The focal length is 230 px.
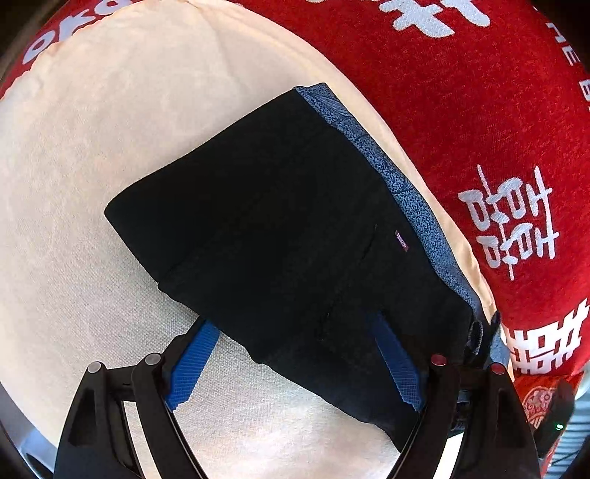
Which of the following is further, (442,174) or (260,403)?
(442,174)

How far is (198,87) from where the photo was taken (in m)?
0.130

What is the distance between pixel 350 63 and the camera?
0.616ft

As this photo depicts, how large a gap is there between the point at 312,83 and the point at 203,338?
0.756 ft

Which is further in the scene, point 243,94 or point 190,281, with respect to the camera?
point 243,94

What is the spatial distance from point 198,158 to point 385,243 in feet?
0.461

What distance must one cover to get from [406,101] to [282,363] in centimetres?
27.2

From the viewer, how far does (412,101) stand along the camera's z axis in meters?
0.184

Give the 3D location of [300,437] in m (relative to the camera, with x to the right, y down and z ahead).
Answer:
(0.004, 0.145, 0.131)

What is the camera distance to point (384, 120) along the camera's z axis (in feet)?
0.728

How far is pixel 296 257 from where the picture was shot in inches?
4.82

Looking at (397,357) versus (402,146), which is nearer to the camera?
(397,357)

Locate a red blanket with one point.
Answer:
[479,91]

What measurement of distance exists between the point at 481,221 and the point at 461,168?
0.083 m

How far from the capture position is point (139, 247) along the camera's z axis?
8.3cm

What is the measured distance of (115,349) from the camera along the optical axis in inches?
3.45

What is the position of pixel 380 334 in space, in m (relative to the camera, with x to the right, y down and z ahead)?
(0.040, 0.040, 0.096)

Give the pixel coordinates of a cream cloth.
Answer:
(73,147)

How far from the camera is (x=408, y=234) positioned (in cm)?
17.7
